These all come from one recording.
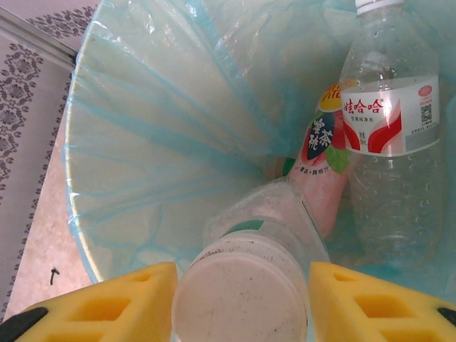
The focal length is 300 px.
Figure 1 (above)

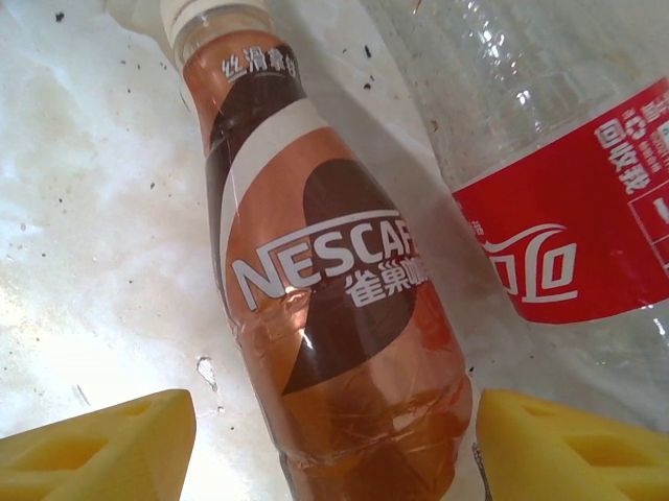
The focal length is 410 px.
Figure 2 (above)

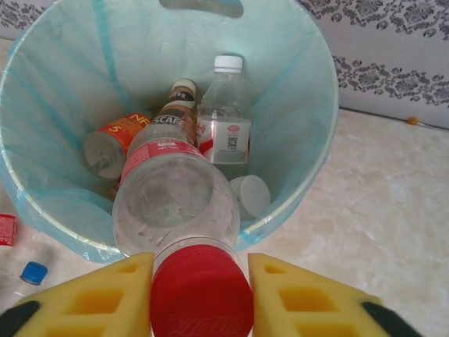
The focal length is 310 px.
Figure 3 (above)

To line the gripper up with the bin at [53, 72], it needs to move 14 cm to the left.
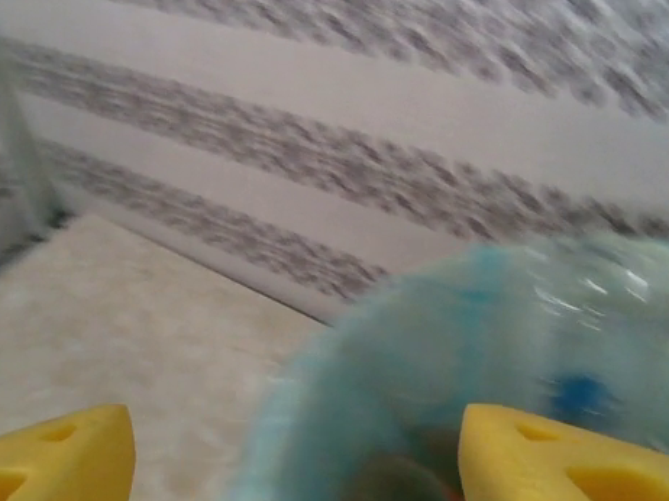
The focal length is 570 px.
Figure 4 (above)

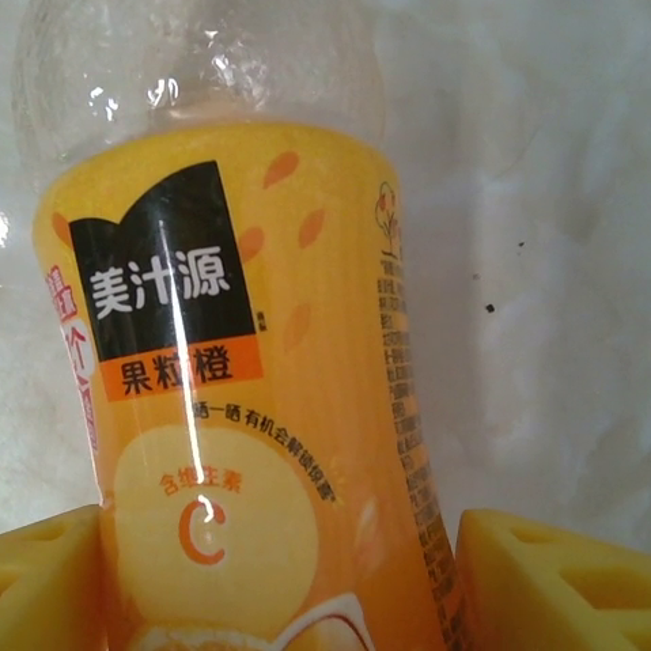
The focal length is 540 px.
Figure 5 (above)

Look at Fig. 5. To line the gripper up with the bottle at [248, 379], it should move 1 cm to the left and 4 cm up.
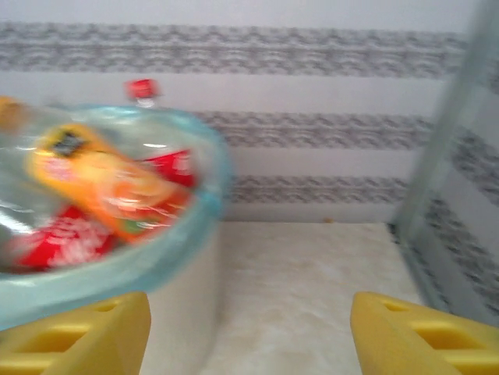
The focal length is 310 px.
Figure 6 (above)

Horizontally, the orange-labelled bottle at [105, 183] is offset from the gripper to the left.
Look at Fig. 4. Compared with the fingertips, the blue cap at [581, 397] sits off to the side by 15 cm to the right.
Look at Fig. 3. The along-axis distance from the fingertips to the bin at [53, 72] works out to 22 cm.
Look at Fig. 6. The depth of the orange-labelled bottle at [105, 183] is 23 cm.
